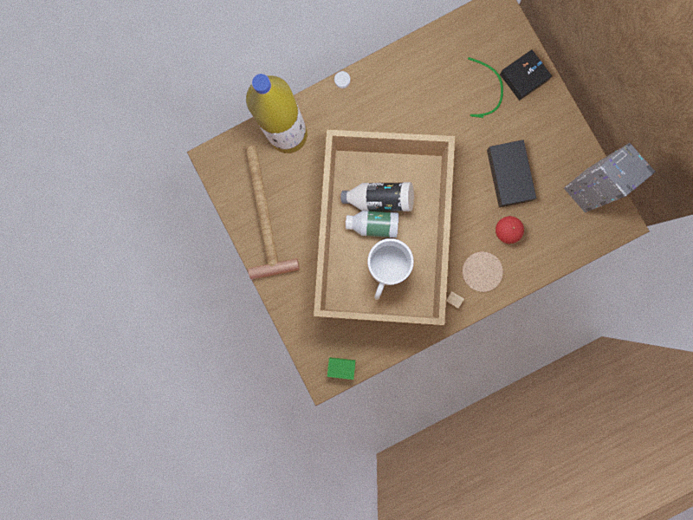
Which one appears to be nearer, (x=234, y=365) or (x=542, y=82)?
(x=542, y=82)

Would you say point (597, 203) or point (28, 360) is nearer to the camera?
point (597, 203)

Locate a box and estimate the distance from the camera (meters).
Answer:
(511,173), 1.211 meters

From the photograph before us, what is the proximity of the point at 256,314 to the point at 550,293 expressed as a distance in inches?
39.04

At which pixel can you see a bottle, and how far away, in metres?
[373,224], 1.196 metres

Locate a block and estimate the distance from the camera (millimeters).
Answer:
[341,368], 1209 millimeters

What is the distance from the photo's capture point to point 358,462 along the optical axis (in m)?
1.873

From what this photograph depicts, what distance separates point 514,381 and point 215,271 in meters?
1.074

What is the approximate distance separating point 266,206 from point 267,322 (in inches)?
29.73

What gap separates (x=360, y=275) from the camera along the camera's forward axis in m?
1.244

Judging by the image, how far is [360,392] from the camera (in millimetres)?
1888

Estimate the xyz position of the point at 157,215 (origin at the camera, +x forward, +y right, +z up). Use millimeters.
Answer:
(1962, -660, 156)

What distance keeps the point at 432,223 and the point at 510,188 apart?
181mm

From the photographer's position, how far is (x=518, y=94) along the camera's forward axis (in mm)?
1239

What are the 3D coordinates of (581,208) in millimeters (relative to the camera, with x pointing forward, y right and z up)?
(1230, 514, 113)

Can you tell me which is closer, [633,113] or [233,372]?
[633,113]

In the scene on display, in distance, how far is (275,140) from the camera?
117.4 cm

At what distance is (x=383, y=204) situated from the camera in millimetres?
1182

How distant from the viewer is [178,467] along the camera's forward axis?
1.901m

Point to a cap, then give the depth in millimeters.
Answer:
(342, 80), 1266 millimeters

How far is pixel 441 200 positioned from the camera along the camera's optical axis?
1204 millimetres
